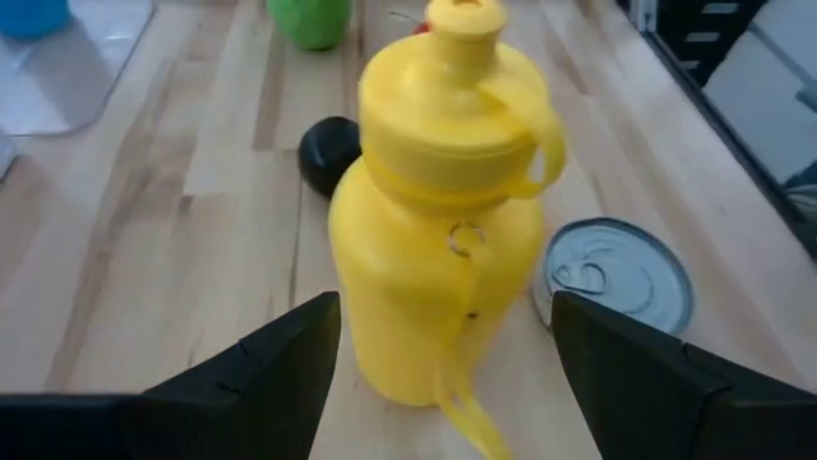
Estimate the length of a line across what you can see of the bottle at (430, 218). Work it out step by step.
Physical span ≈ 6.9 cm
Endpoints: (332, 200), (543, 239)
Span in the image = √((543 − 332)² + (239 − 200)²) = 215 px
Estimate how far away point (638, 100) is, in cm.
39.2
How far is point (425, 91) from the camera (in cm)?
9.2
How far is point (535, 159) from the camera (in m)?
0.100
